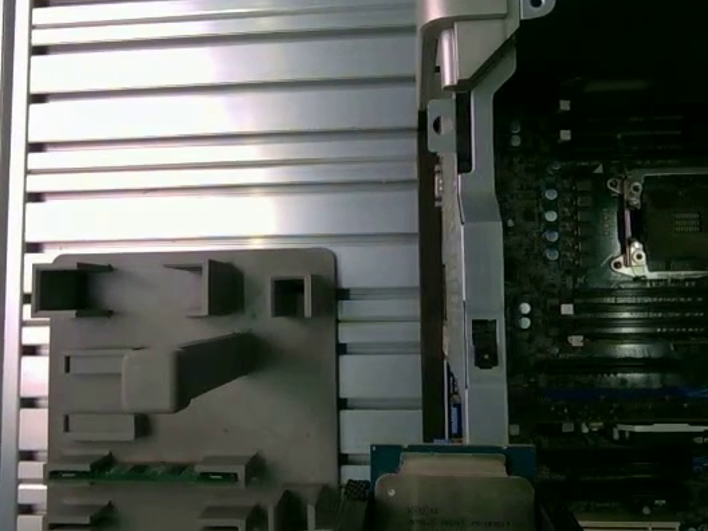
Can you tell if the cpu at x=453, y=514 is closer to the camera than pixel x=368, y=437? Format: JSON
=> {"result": true}
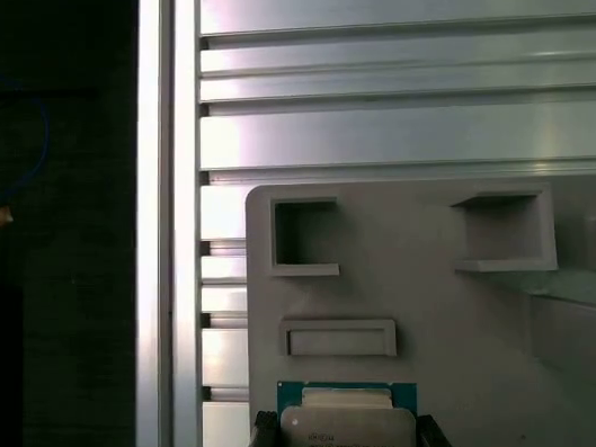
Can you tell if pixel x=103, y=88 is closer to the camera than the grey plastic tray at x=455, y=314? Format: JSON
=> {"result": false}
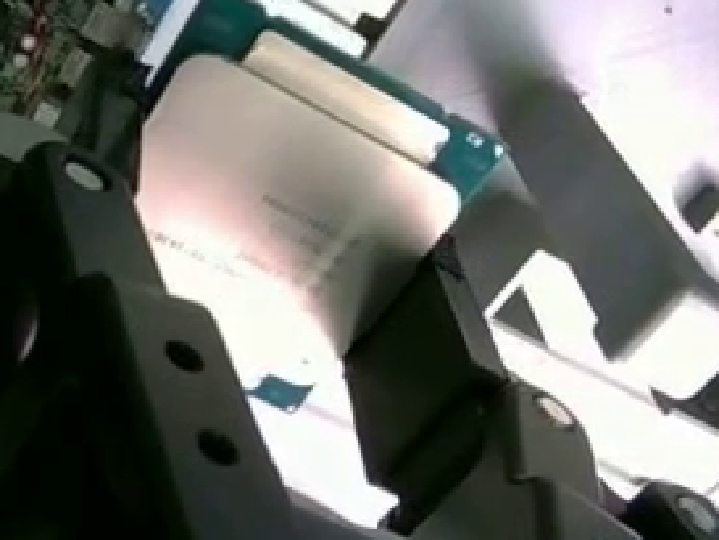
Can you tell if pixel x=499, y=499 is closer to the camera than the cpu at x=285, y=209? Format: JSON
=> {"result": true}
